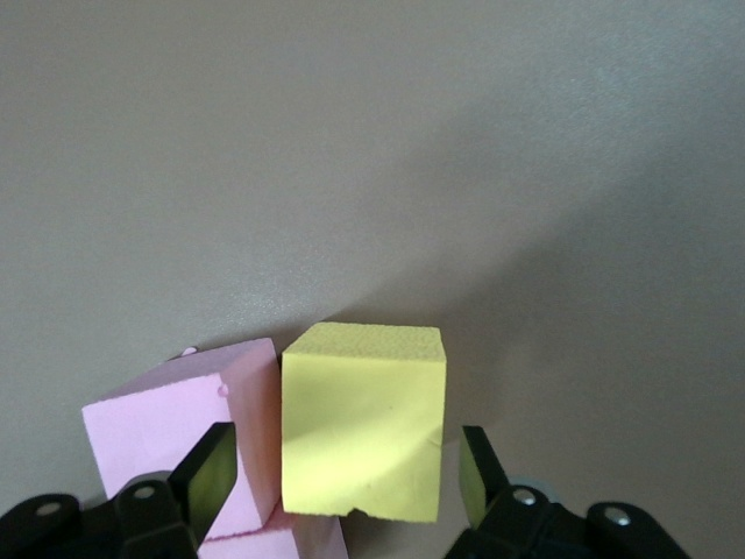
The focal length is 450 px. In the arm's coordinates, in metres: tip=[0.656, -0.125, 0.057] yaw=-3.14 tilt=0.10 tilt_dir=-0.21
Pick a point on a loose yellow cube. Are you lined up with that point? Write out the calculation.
Loose yellow cube: pixel (362, 422)
Where the gripper would land: (349, 451)
Offset right in the picture ~ 0.005 m
Offset up in the picture ~ 0.012 m
Picture right, in the arm's axes = (cos(yaw), sin(yaw)) = (cos(-3.14), sin(-3.14)) = (-1.000, -0.002)
Picture up, in the arm's axes = (-sin(yaw), cos(yaw)) = (0.002, -1.000)
Move = offset right * picture right + offset up * picture up = 0.005 * (-1.000, -0.002) + 0.012 * (0.002, -1.000) = (-0.005, -0.012) m
Goal = tip + move = (0.656, -0.125) + (-0.005, -0.012) = (0.651, -0.137) m
Distance to move = sqrt((-0.005)**2 + (-0.012)**2) = 0.013 m
Lined up (within 0.02 m)? 0.013 < 0.02, so yes
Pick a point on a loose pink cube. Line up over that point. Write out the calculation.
Loose pink cube: pixel (185, 424)
Where the gripper would land: (349, 451)
Offset right in the picture ~ -0.063 m
Offset up in the picture ~ 0.009 m
Picture right, in the arm's axes = (cos(yaw), sin(yaw)) = (cos(-3.14), sin(-3.14)) = (-1.000, -0.002)
Picture up, in the arm's axes = (-sin(yaw), cos(yaw)) = (0.002, -1.000)
Move = offset right * picture right + offset up * picture up = -0.063 * (-1.000, -0.002) + 0.009 * (0.002, -1.000) = (0.063, -0.009) m
Goal = tip + move = (0.656, -0.125) + (0.063, -0.009) = (0.719, -0.134) m
Distance to move = sqrt(0.063**2 + (-0.009)**2) = 0.064 m
Lined up before moving (within 0.02 m)? 0.064 >= 0.02, so no
